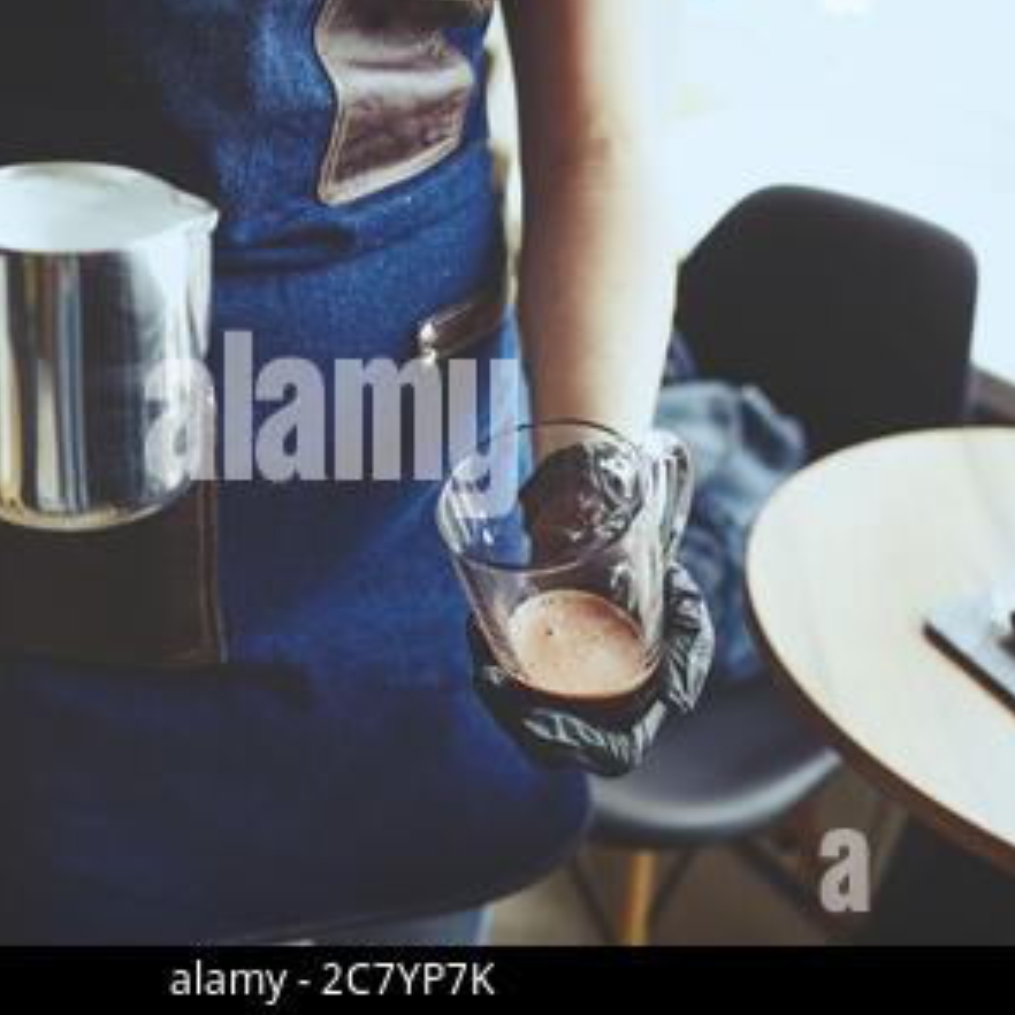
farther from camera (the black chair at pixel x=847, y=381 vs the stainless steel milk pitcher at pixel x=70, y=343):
black chair
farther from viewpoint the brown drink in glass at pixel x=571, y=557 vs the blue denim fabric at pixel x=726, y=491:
blue denim fabric
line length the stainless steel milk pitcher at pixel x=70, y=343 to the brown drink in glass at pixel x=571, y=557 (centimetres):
21.8
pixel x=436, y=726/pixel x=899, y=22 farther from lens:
pixel x=899, y=22
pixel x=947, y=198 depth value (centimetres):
153.5
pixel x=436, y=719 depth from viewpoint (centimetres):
94.9
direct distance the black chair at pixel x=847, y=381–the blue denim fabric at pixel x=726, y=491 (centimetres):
14.3
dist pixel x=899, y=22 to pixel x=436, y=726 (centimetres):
79.3
